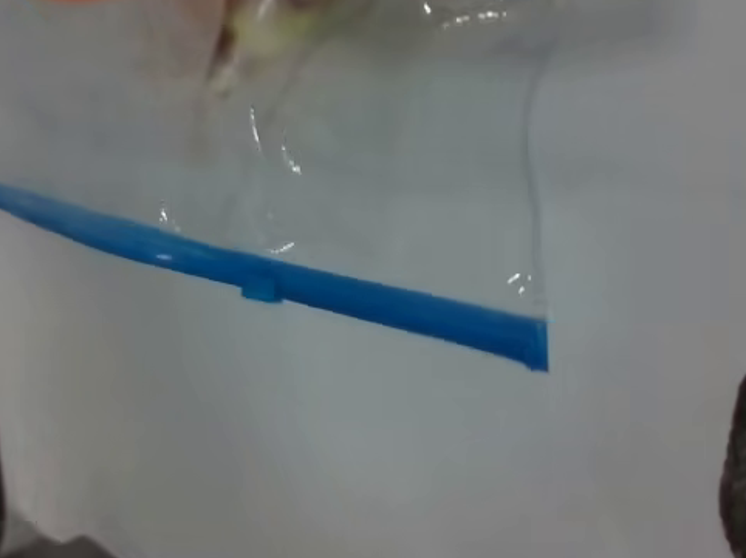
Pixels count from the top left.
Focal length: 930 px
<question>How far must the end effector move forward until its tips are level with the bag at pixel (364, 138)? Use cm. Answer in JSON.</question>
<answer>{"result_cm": 18.7}</answer>
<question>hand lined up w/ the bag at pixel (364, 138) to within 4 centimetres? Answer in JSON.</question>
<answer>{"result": true}</answer>
